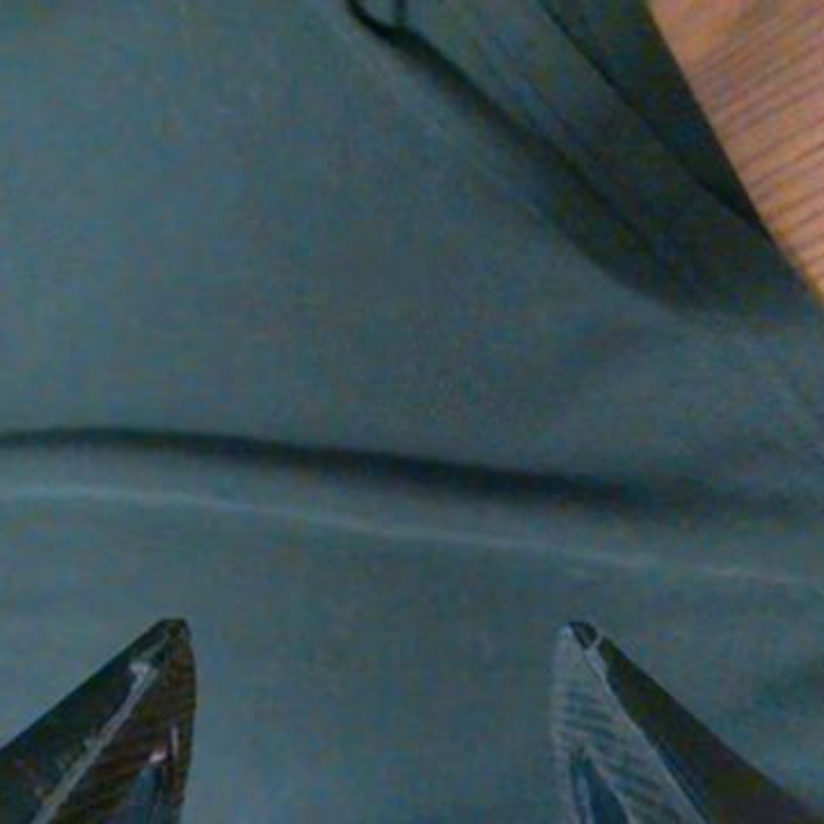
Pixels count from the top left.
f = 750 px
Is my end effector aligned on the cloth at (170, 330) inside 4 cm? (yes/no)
no
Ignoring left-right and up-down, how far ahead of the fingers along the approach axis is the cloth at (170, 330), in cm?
16.8
